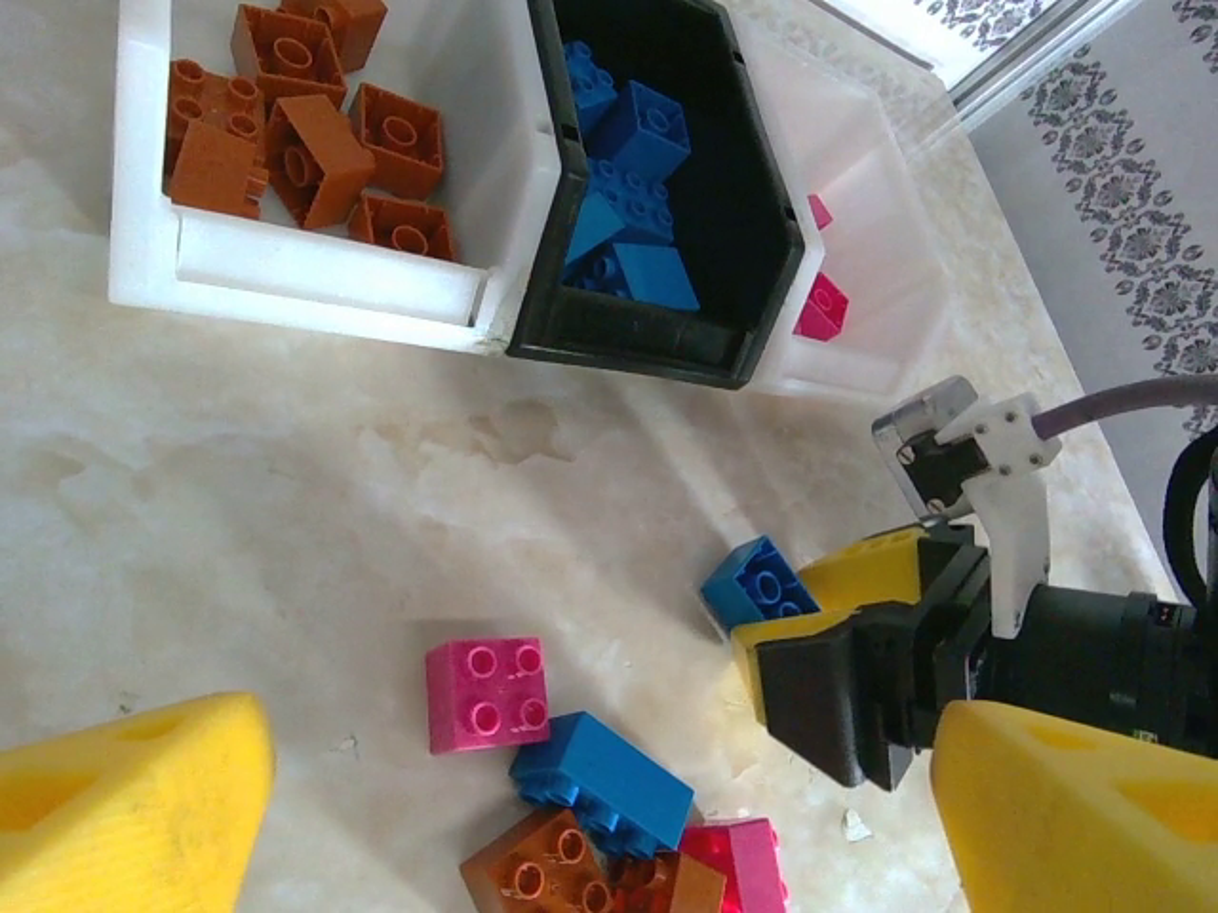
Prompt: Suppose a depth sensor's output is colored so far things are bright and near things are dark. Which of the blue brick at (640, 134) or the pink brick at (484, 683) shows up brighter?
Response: The blue brick.

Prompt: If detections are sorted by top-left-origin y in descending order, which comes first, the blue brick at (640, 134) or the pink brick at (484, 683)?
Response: The pink brick.

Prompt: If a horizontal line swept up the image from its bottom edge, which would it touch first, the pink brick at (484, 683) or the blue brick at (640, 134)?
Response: The pink brick.

